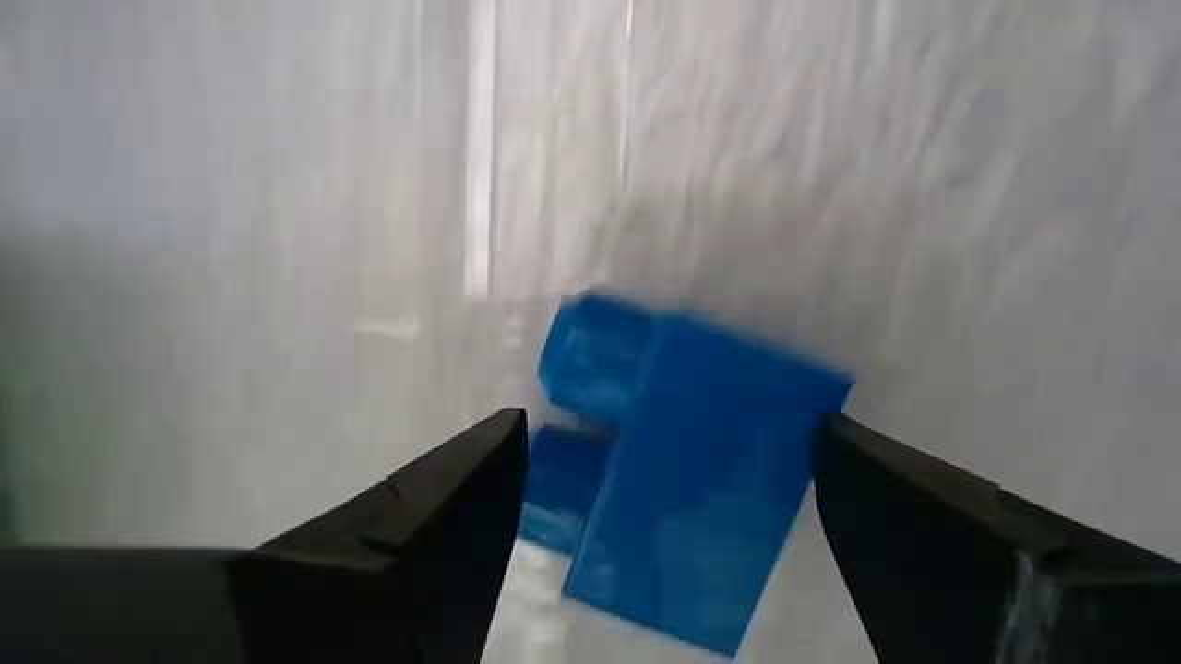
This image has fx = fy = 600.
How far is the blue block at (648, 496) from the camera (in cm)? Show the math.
Real span ≈ 5.9 cm
Edge pixels: (606, 609), (713, 324)
Apparent span = √((713 - 606)² + (609 - 324)²) = 304 px
Depth = focal length · real span / apparent span = 600 · 5.9 / 304 = 11.6 cm
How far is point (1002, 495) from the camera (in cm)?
7.2
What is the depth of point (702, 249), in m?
0.134
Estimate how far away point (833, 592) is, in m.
0.141
